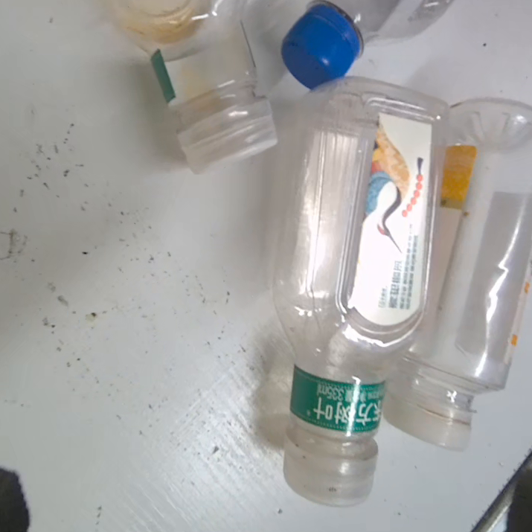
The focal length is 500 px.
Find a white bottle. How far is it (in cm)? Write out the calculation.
Location: (362, 161)
Opposite edges: (321, 502), (371, 81)
Size in pixels = √((371 − 321)² + (502 − 81)²) = 424 px
Physical size ≈ 15.8 cm
Distance from the camera = focal length × physical size / size in pixels = 500 × 15.8 / 424 = 18.6 cm
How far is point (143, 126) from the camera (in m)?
0.223
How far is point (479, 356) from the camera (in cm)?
21.0
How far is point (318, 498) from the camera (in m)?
0.201
